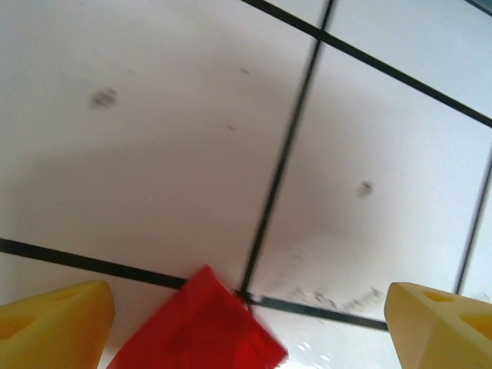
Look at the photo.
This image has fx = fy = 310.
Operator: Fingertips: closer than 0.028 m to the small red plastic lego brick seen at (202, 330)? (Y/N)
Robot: Y
